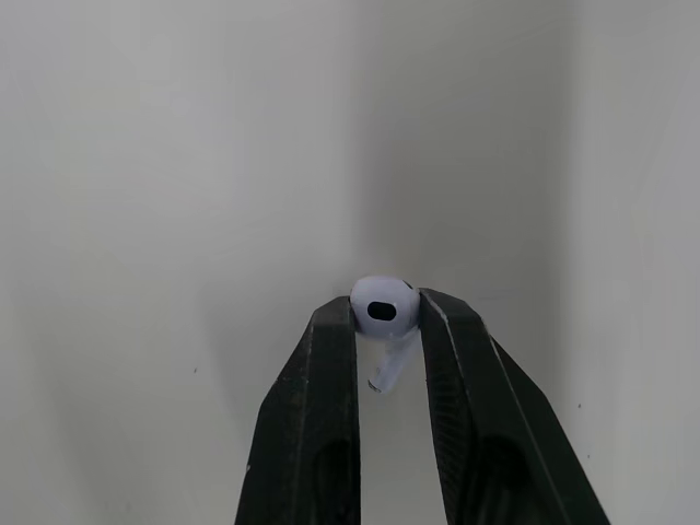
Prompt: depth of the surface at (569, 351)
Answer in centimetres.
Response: I'd estimate 11.4 cm.

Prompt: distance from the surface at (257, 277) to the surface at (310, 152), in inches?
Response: Straight line: 1.3 in.

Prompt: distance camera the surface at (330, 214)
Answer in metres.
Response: Close to 0.099 m.

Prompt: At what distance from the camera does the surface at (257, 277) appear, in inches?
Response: About 4.1 in from the camera.

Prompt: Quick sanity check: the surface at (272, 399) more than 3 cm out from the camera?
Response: Yes.

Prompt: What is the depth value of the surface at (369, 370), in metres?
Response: Roughly 0.105 m.

